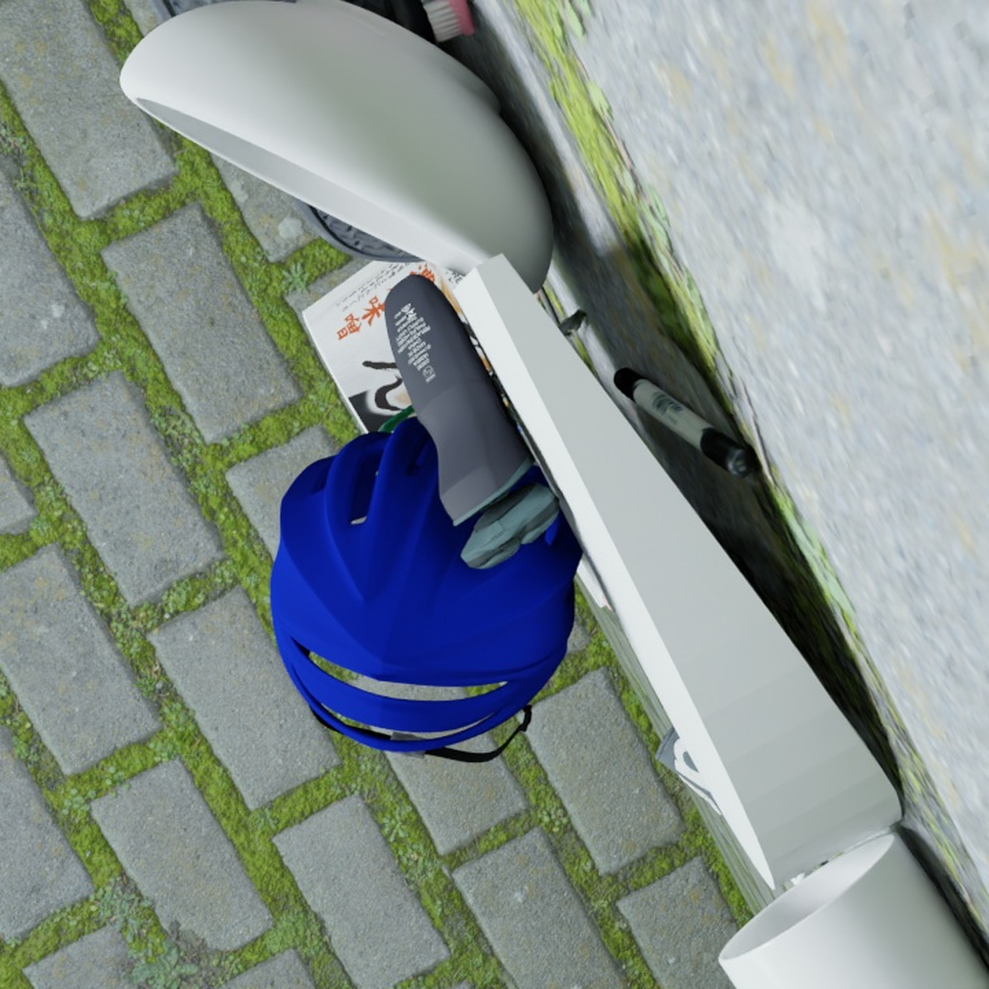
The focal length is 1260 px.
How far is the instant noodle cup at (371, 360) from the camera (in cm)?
73.0
